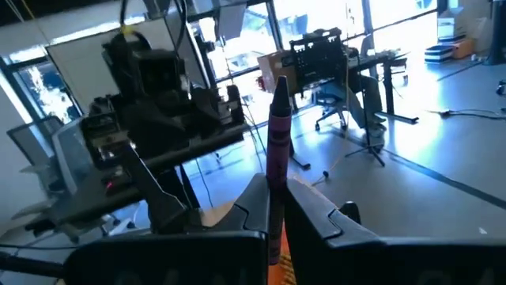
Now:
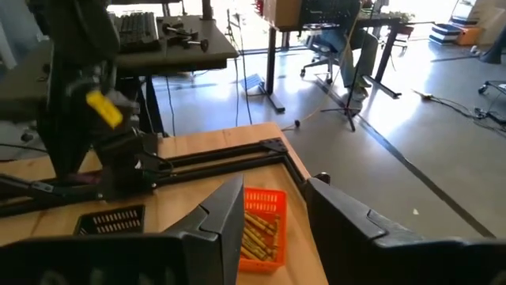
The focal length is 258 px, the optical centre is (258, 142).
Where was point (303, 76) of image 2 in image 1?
[319, 130]
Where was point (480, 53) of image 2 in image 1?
[482, 59]
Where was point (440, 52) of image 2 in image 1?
[442, 70]
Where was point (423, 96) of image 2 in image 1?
[441, 114]
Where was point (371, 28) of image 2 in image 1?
[366, 71]
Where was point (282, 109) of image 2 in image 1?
[308, 165]
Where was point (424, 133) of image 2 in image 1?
[457, 147]
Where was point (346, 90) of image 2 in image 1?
[363, 130]
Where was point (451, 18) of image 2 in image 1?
[439, 39]
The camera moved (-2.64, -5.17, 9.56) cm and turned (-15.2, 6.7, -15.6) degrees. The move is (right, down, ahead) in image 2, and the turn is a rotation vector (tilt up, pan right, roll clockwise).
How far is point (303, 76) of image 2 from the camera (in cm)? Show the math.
In image 1: (319, 130)
Lens distortion: small
With the camera's turn undone = (319, 130) rotated by (15.2, -6.7, 15.6) degrees = (300, 74)
Parallax in x = 300 − 303 = -3 px, too small to triangulate
Depth by eye ≈ 323.2 cm
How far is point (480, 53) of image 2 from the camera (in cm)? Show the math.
In image 1: (482, 59)
Lens distortion: small
With the camera's turn undone = (482, 59) rotated by (15.2, -6.7, 15.6) degrees = (473, 51)
Parallax in x = 473 − 480 = -7 px, too small to triangulate
Depth by eye ≈ 399.7 cm
